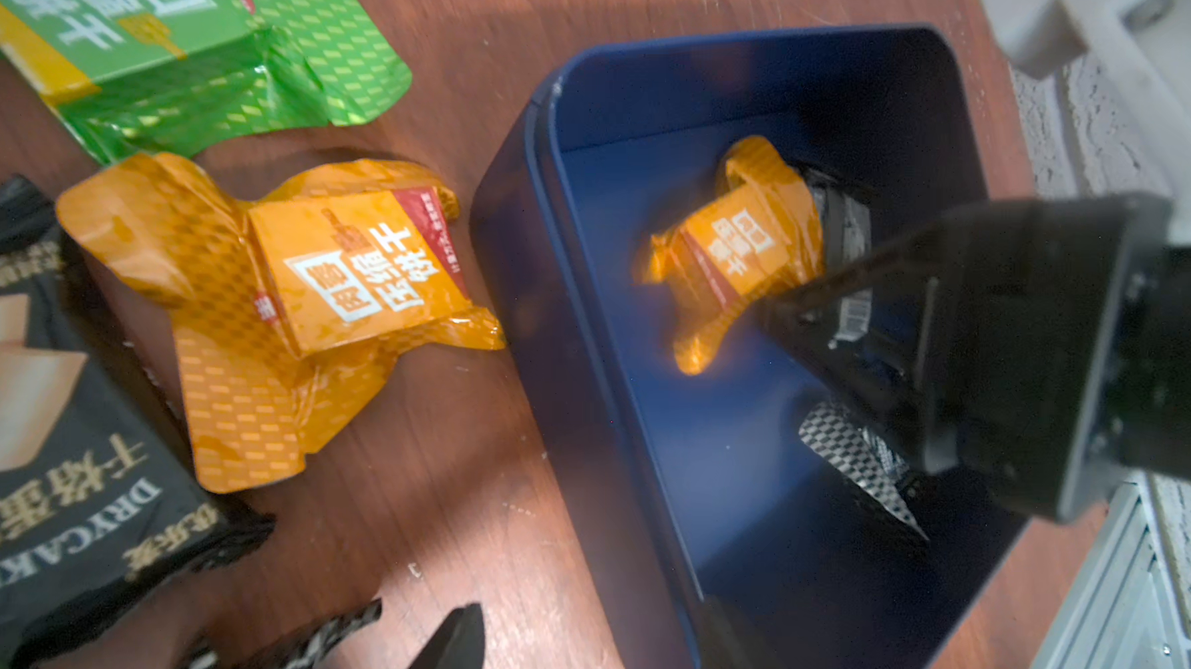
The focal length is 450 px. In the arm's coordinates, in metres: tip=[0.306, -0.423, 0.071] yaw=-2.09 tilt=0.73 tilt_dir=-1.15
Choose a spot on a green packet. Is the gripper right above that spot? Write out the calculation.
Green packet: at (175, 51)
Spot straight below the gripper: (517, 550)
Gap right in the image ≈ -0.084 m
Gap up in the image ≈ 0.112 m
Image right, in the arm's axes = (cos(yaw), sin(yaw)) = (cos(-2.09), sin(-2.09)) = (-0.496, -0.868)
Image up, in the arm's axes = (-sin(yaw), cos(yaw)) = (0.868, -0.496)
Move = gap right × image right + gap up × image up = -0.084 × (-0.496, -0.868) + 0.112 × (0.868, -0.496) = (0.139, 0.017) m
Target = tip + move = (0.306, -0.423) + (0.139, 0.017) = (0.445, -0.406) m
Distance to move = √(0.139² + 0.017²) = 0.140 m
Lined up (within 0.02 m)? 0.140 ≥ 0.02, so no
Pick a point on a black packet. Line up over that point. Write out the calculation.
Black packet: at (86, 524)
Spot straight below the gripper: (517, 550)
Gap right in the image ≈ -0.093 m
Gap up in the image ≈ 0.021 m
Image right, in the arm's axes = (cos(yaw), sin(yaw)) = (cos(-2.09), sin(-2.09)) = (-0.496, -0.868)
Image up, in the arm's axes = (-sin(yaw), cos(yaw)) = (0.868, -0.496)
Move = gap right × image right + gap up × image up = -0.093 × (-0.496, -0.868) + 0.021 × (0.868, -0.496) = (0.064, 0.070) m
Target = tip + move = (0.306, -0.423) + (0.064, 0.070) = (0.370, -0.353) m
Distance to move = √(0.064² + 0.070²) = 0.095 m
Lined up already (within 0.02 m)? 0.095 ≥ 0.02, so no
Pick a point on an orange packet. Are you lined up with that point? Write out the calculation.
Orange packet: at (741, 251)
Spot straight below the gripper: (517, 550)
Gap right in the image ≈ 0.078 m
Gap up in the image ≈ 0.097 m
Image right, in the arm's axes = (cos(yaw), sin(yaw)) = (cos(-2.09), sin(-2.09)) = (-0.496, -0.868)
Image up, in the arm's axes = (-sin(yaw), cos(yaw)) = (0.868, -0.496)
Move = gap right × image right + gap up × image up = 0.078 × (-0.496, -0.868) + 0.097 × (0.868, -0.496) = (0.046, -0.116) m
Target = tip + move = (0.306, -0.423) + (0.046, -0.116) = (0.352, -0.539) m
Distance to move = √(0.046² + (-0.116)²) = 0.125 m
Lined up (within 0.02 m)? 0.125 ≥ 0.02, so no
